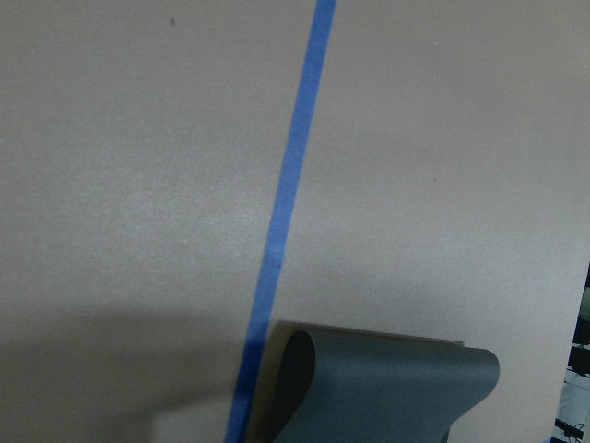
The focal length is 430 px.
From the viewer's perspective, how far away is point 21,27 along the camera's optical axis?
11.3cm

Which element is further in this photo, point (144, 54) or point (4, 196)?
point (144, 54)

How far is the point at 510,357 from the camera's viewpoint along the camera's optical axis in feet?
1.18

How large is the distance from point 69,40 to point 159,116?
3.3 centimetres

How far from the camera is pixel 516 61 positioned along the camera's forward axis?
30.8 centimetres

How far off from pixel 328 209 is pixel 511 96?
0.20m

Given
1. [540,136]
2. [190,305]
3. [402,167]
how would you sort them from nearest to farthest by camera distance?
[190,305], [402,167], [540,136]

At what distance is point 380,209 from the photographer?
22.5 cm

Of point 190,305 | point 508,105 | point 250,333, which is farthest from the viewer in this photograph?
point 508,105

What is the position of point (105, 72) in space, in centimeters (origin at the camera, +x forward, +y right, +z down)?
(12.8, -5.7, -4.4)

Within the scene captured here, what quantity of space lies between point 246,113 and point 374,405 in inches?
6.04

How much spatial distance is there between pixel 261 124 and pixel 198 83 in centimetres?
3.0

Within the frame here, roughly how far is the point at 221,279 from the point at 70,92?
0.08 meters

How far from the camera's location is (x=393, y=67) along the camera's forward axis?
0.22m

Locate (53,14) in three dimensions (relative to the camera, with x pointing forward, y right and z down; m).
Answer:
(0.117, -0.067, -0.057)

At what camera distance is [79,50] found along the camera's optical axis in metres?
0.12

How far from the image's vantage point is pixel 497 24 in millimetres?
283

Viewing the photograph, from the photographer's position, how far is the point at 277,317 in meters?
0.19

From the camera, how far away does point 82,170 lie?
12.7 centimetres

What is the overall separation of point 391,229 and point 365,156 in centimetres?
4.6

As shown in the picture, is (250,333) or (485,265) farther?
(485,265)

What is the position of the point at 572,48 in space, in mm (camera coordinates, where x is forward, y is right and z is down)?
(378, 248, -153)

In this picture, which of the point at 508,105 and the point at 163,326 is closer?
the point at 163,326
